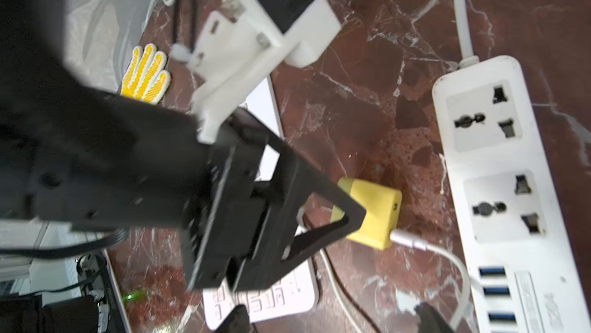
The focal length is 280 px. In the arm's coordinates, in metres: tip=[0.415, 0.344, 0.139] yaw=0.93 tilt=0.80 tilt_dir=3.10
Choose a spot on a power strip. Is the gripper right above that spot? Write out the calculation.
Power strip: pixel (528, 296)
Spot straight below the gripper: (419, 261)
Gap right in the picture ≈ 0.061 m
Gap up in the picture ≈ -0.005 m
Picture right, in the arm's axes = (cos(yaw), sin(yaw)) = (cos(0.93), sin(0.93)) = (0.598, 0.802)
Picture up, in the arm's axes = (-sin(yaw), cos(yaw)) = (-0.802, 0.598)
Move = gap right × picture right + gap up × picture up = 0.061 × (0.598, 0.802) + (-0.005) × (-0.802, 0.598) = (0.040, 0.046) m
New position = tip + move = (0.415, 0.344) + (0.040, 0.046) = (0.455, 0.390) m
Length of the move = √(0.040² + 0.046²) = 0.061 m
Lined up (within 0.02 m)? 0.061 ≥ 0.02, so no
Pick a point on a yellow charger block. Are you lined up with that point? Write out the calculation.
Yellow charger block: pixel (377, 198)
Spot straight below the gripper: (419, 261)
Gap right in the picture ≈ -0.022 m
Gap up in the picture ≈ 0.041 m
Picture right, in the arm's axes = (cos(yaw), sin(yaw)) = (cos(0.93), sin(0.93)) = (0.598, 0.802)
Picture up, in the arm's axes = (-sin(yaw), cos(yaw)) = (-0.802, 0.598)
Move = gap right × picture right + gap up × picture up = -0.022 × (0.598, 0.802) + 0.041 × (-0.802, 0.598) = (-0.046, 0.007) m
New position = tip + move = (0.415, 0.344) + (-0.046, 0.007) = (0.369, 0.351) m
Length of the move = √((-0.046)² + 0.007²) = 0.047 m
Lined up (within 0.02 m)? 0.047 ≥ 0.02, so no
